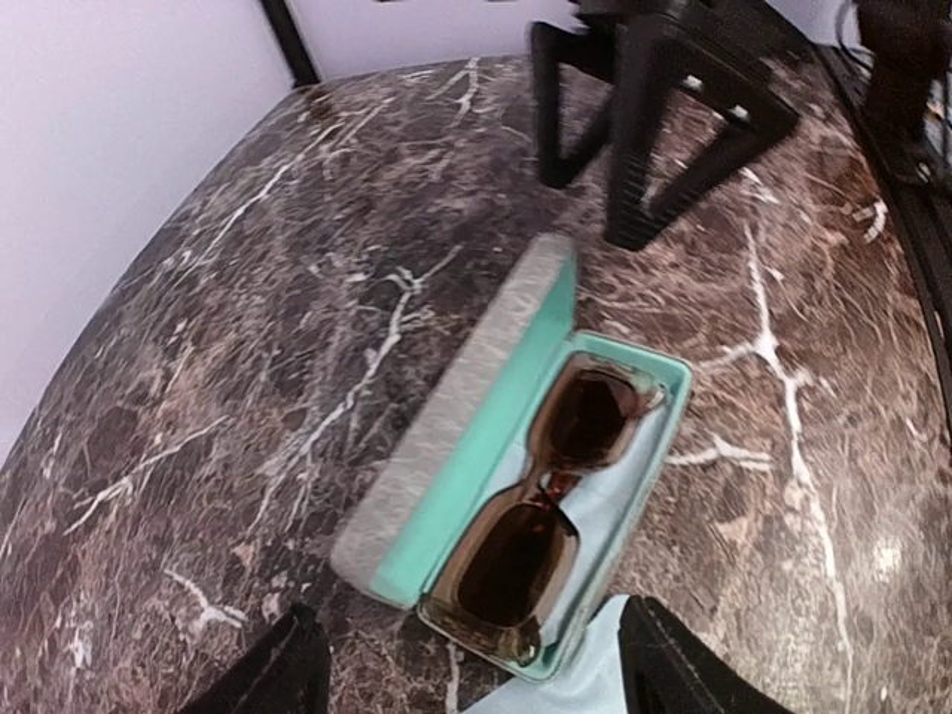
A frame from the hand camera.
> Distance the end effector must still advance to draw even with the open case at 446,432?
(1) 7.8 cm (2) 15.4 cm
1
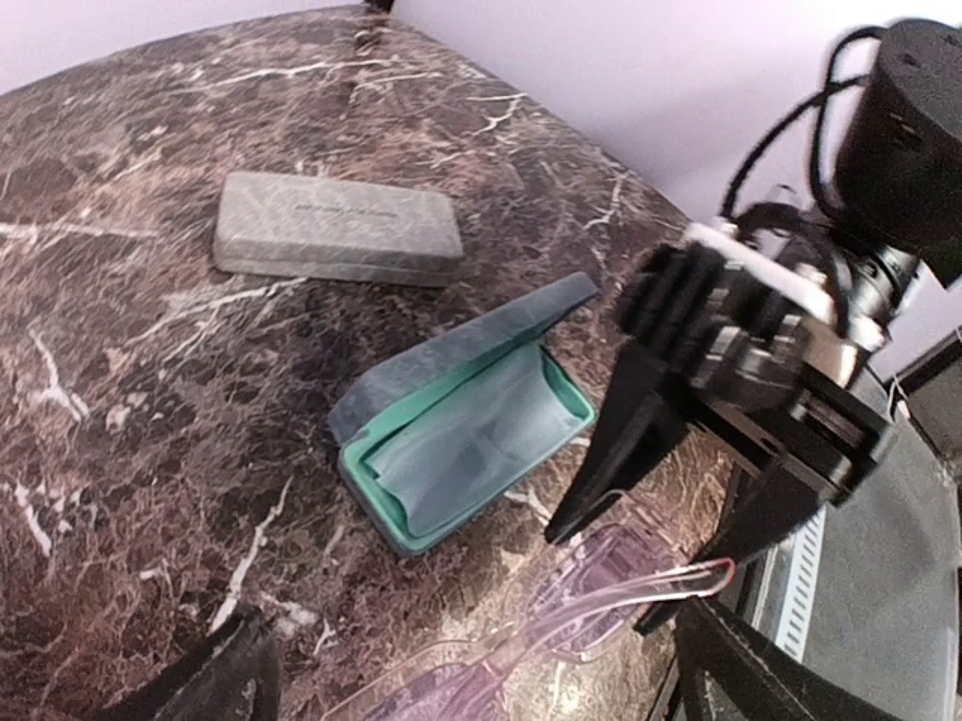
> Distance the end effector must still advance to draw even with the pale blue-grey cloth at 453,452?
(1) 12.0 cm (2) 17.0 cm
2
